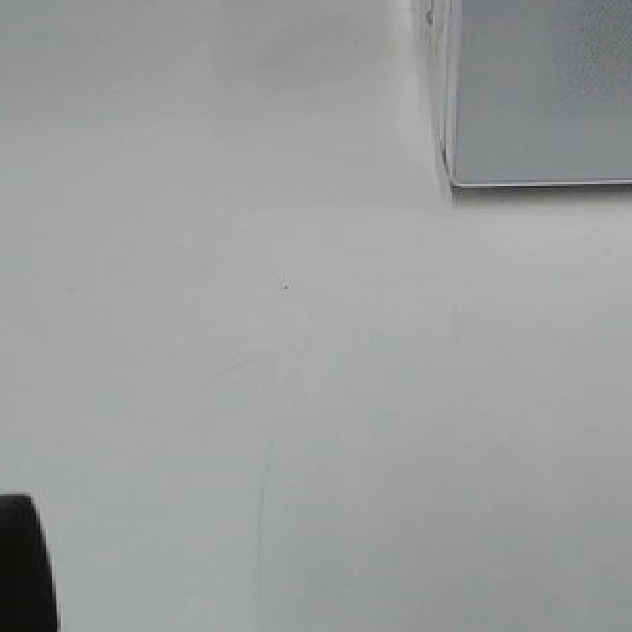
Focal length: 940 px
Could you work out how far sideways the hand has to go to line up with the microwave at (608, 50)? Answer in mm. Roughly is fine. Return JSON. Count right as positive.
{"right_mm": 97}
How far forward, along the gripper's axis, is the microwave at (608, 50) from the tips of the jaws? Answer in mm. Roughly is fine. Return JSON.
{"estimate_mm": 397}
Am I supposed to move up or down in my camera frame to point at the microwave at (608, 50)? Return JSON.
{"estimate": "up"}
